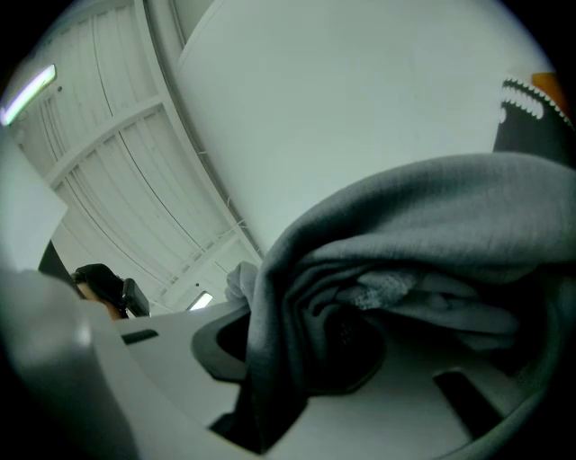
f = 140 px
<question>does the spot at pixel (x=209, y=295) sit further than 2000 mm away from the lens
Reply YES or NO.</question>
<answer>NO</answer>
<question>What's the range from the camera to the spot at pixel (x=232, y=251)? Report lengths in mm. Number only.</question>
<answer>1887</answer>
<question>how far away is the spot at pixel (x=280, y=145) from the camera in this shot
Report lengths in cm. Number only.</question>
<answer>67.1</answer>
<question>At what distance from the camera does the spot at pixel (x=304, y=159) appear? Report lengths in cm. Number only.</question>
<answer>65.7</answer>
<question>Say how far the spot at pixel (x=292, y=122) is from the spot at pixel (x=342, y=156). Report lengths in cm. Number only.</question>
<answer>28.3</answer>
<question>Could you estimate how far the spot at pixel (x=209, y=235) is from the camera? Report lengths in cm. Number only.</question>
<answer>156.5</answer>
